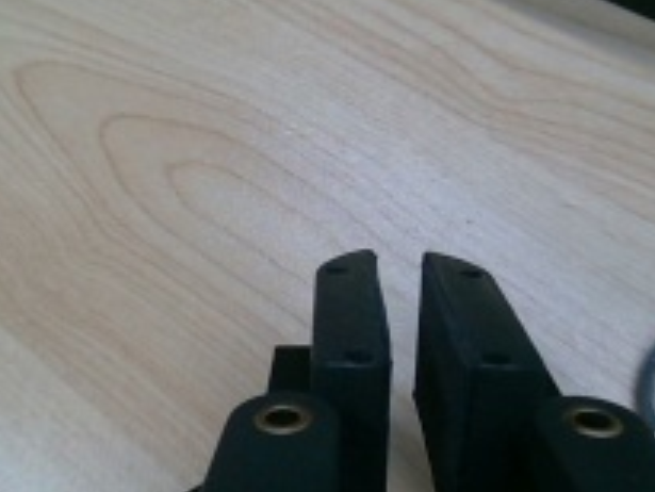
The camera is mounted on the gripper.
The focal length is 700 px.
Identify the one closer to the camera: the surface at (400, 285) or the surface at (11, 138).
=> surface at (400, 285)
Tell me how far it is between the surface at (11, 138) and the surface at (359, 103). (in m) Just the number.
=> 0.078
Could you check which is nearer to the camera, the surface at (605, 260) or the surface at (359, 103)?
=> surface at (605, 260)
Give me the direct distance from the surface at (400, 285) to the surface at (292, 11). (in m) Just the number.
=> 0.077
